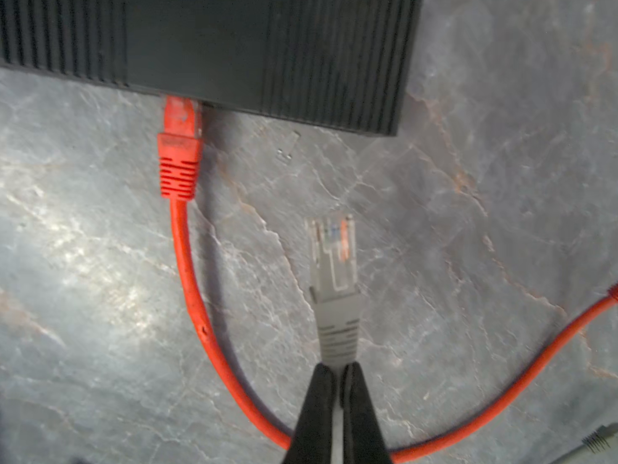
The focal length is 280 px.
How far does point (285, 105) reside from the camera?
9.4 centimetres

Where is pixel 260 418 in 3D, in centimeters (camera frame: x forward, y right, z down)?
(16.2, -2.5, 9.4)

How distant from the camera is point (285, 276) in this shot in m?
0.143

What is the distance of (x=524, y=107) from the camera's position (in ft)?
0.443

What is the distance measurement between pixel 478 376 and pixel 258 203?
18.3 cm

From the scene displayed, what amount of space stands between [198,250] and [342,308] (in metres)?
0.079

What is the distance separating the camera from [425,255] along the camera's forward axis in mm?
153

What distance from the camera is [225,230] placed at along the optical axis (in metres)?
0.131

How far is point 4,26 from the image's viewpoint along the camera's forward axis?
7.9cm

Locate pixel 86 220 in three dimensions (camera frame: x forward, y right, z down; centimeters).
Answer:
(12.2, -8.8, -0.5)

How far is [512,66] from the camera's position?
12.8cm

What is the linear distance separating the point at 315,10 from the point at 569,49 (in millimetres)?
140

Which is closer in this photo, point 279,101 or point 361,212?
point 279,101

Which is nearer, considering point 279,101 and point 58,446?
point 279,101

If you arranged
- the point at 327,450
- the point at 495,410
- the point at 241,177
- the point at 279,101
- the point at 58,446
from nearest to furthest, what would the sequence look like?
1. the point at 327,450
2. the point at 279,101
3. the point at 241,177
4. the point at 58,446
5. the point at 495,410

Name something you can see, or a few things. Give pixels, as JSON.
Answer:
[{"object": "red patch cable", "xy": [205, 324]}]

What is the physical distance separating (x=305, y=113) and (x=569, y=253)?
193mm

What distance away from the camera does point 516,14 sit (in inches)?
4.74
